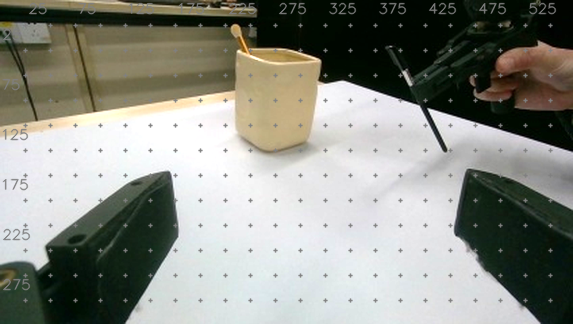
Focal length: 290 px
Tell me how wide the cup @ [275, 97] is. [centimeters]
10 cm
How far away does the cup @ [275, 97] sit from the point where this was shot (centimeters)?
32 cm
